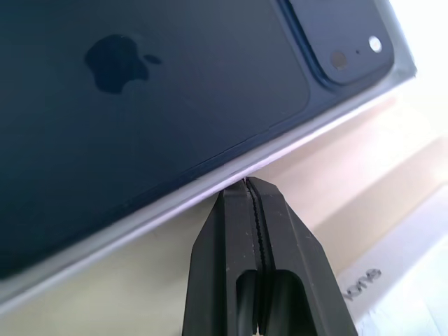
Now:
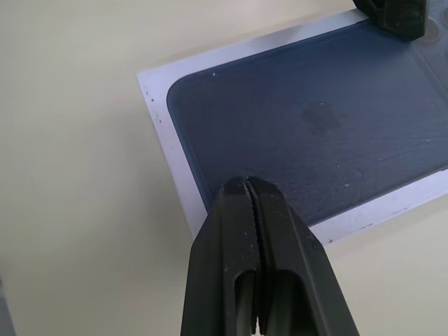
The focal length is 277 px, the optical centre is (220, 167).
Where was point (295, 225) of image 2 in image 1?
on the gripper
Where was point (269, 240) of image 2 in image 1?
on the gripper
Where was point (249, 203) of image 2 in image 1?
on the gripper
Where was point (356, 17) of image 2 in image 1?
out of view
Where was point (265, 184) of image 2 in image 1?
on the gripper
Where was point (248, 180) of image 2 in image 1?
on the gripper
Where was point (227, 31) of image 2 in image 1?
out of view
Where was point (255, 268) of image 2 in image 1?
on the gripper
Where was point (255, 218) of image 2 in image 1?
on the gripper
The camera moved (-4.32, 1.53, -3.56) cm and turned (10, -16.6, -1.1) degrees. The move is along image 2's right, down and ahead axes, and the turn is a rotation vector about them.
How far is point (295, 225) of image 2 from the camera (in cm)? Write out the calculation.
Match in image 1: it moves with the camera, so can't triangulate
Depth by eye ~ 6.9 cm
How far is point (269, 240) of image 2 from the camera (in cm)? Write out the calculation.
Match in image 1: it moves with the camera, so can't triangulate
Depth by eye ~ 6.3 cm
